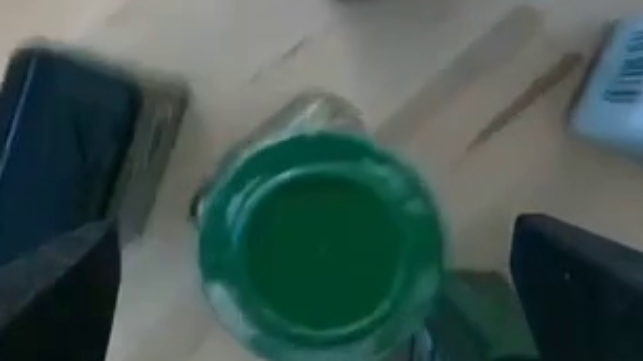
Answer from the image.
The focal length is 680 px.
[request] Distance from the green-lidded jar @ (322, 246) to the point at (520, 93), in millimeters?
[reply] 128
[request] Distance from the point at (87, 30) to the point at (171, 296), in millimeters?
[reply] 94
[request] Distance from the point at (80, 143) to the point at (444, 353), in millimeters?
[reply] 109
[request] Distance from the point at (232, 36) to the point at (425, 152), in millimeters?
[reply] 74
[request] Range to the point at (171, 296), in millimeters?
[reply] 231
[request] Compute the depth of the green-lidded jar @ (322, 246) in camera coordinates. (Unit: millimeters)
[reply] 126
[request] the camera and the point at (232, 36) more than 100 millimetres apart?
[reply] yes
